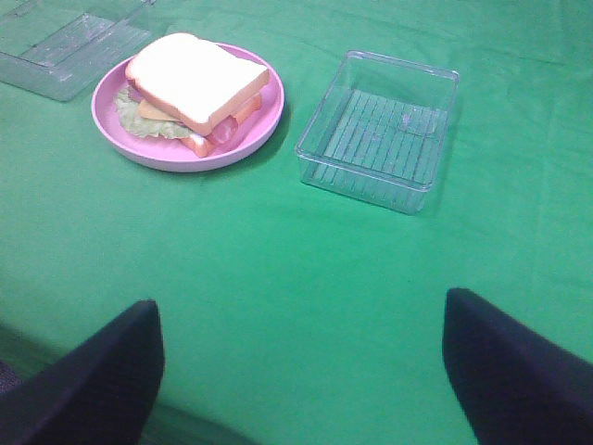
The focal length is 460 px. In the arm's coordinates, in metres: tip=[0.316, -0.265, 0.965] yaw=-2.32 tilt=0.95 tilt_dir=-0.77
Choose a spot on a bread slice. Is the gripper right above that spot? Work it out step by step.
Bread slice: at (195, 81)
Going straight down, the gripper lands at: (277, 443)
Error right in the picture ≈ -0.092 m
Error up in the picture ≈ 0.338 m
Picture right, in the arm's axes = (cos(yaw), sin(yaw)) = (cos(-2.32), sin(-2.32)) = (-0.681, -0.732)
Picture up, in the arm's axes = (-sin(yaw), cos(yaw)) = (0.732, -0.681)
Move = error right · picture right + error up · picture up = -0.092 · (-0.681, -0.732) + 0.338 · (0.732, -0.681) = (0.310, -0.163) m
Target = tip + move = (0.316, -0.265) + (0.310, -0.163) = (0.626, -0.428) m
Length of the move = √(0.310² + (-0.163)²) = 0.350 m
Lined up (within 0.02 m)? 0.350 ≥ 0.02, so no
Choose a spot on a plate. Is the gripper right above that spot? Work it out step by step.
Plate: at (159, 153)
Going straight down, the gripper lands at: (277, 443)
Error right in the picture ≈ -0.125 m
Error up in the picture ≈ 0.270 m
Picture right, in the arm's axes = (cos(yaw), sin(yaw)) = (cos(-2.32), sin(-2.32)) = (-0.681, -0.732)
Picture up, in the arm's axes = (-sin(yaw), cos(yaw)) = (0.732, -0.681)
Move = error right · picture right + error up · picture up = -0.125 · (-0.681, -0.732) + 0.270 · (0.732, -0.681) = (0.283, -0.092) m
Target = tip + move = (0.316, -0.265) + (0.283, -0.092) = (0.599, -0.357) m
Length of the move = √(0.283² + (-0.092)²) = 0.298 m
Lined up (within 0.02 m)? 0.298 ≥ 0.02, so no
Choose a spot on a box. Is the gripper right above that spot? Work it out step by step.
Box: at (369, 146)
Going straight down, the gripper lands at: (277, 443)
Error right in the picture ≈ 0.096 m
Error up in the picture ≈ 0.294 m
Picture right, in the arm's axes = (cos(yaw), sin(yaw)) = (cos(-2.32), sin(-2.32)) = (-0.681, -0.732)
Picture up, in the arm's axes = (-sin(yaw), cos(yaw)) = (0.732, -0.681)
Move = error right · picture right + error up · picture up = 0.096 · (-0.681, -0.732) + 0.294 · (0.732, -0.681) = (0.150, -0.270) m
Target = tip + move = (0.316, -0.265) + (0.150, -0.270) = (0.466, -0.535) m
Length of the move = √(0.150² + (-0.270)²) = 0.309 m
Lined up (within 0.02 m)? 0.309 ≥ 0.02, so no
